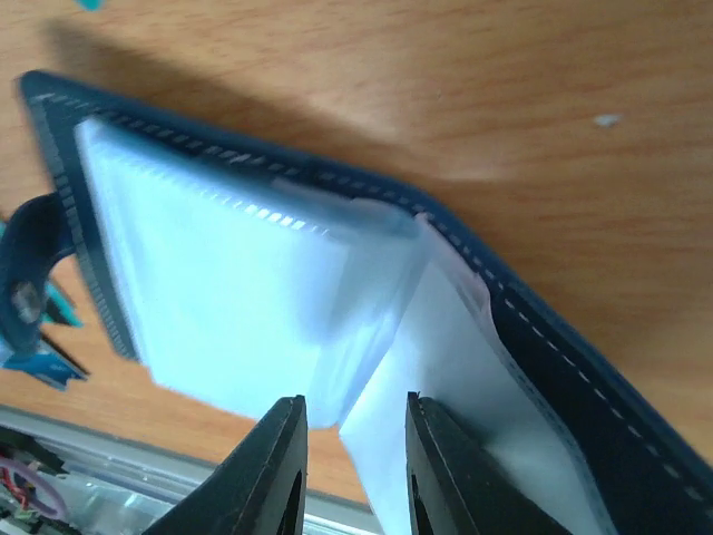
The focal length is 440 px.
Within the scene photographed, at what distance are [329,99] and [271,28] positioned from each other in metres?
0.014

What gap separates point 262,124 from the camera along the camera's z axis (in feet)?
0.276

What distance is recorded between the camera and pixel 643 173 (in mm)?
68

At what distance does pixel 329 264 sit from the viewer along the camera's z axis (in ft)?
0.267

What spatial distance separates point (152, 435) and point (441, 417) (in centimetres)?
23.7

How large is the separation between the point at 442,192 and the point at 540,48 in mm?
29

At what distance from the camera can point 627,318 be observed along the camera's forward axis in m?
0.088

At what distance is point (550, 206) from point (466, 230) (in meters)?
0.015

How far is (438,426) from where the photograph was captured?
0.076 m

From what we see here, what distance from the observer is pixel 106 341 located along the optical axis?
0.604 ft

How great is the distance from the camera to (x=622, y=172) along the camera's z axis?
69mm

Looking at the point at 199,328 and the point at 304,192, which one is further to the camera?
the point at 199,328

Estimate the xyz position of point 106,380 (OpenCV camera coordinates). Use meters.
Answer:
(-0.124, 0.058, 0.218)

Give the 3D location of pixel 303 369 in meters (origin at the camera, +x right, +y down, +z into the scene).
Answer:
(-0.013, 0.027, 0.112)

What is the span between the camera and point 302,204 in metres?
0.076

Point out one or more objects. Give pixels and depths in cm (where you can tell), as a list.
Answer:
- clear sleeves (234,279)
- sleeve leaf (468,368): 8.4 cm
